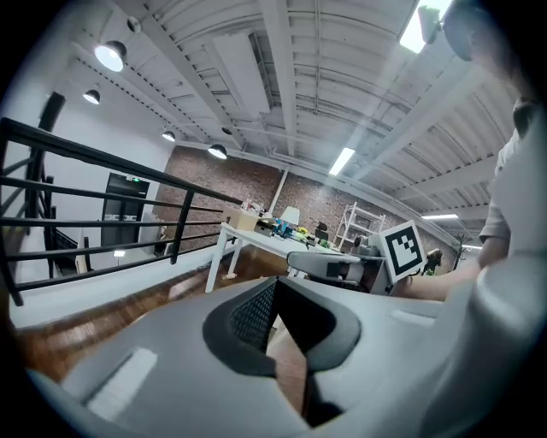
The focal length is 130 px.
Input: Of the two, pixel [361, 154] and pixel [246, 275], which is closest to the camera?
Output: pixel [246, 275]
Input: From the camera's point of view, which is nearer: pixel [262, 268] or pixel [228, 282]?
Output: pixel [228, 282]
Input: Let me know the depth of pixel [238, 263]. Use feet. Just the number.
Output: 6.7
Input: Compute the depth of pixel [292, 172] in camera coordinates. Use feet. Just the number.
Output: 13.3
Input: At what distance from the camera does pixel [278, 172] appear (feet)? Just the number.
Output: 13.6
